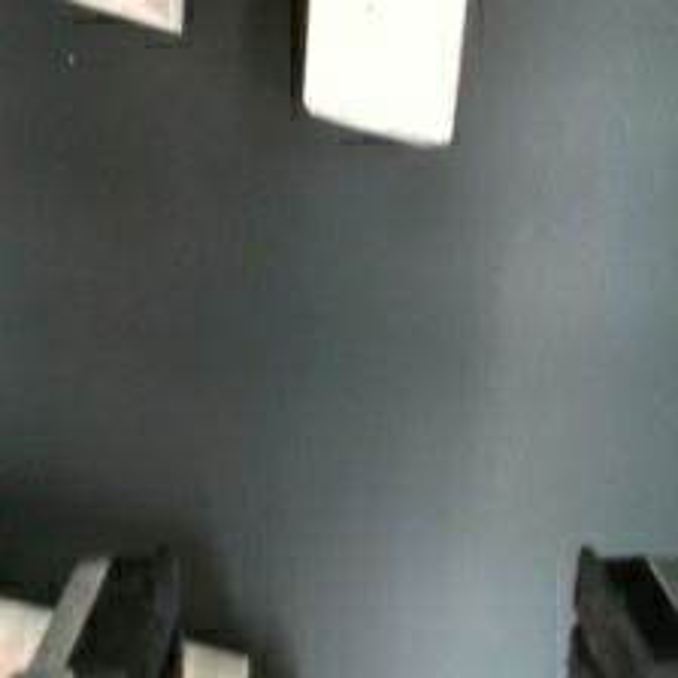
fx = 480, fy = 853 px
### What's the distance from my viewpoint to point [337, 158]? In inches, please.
5.0

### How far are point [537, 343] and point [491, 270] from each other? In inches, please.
0.7

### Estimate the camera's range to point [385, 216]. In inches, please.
5.1

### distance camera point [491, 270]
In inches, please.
5.2

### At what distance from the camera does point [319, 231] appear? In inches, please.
5.1

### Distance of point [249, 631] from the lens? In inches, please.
5.5

